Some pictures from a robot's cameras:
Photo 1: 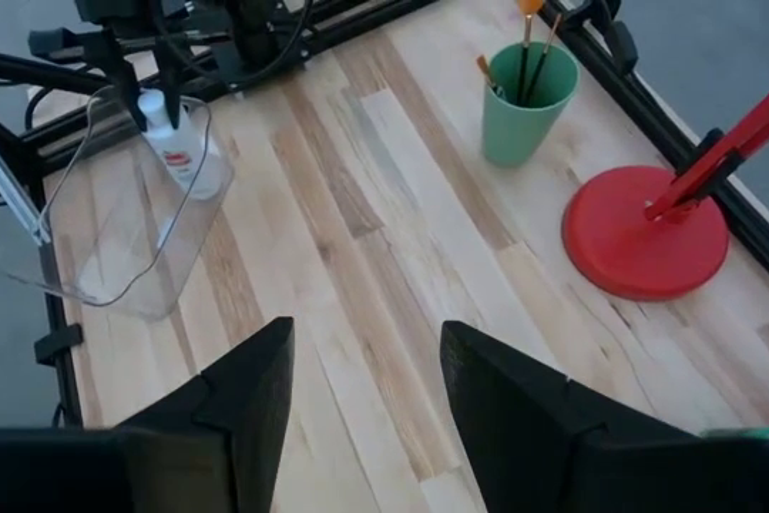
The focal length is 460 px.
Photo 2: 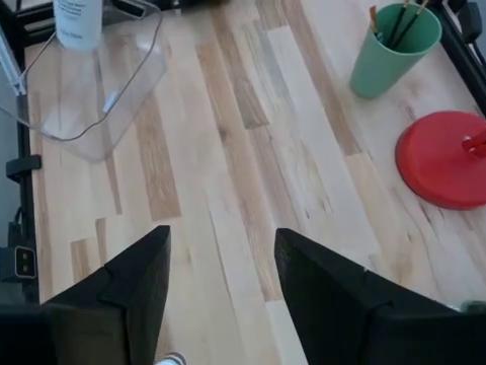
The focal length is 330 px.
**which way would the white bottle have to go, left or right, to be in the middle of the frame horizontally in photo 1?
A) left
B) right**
B) right

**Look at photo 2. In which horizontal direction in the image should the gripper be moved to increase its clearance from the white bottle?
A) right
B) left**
A) right

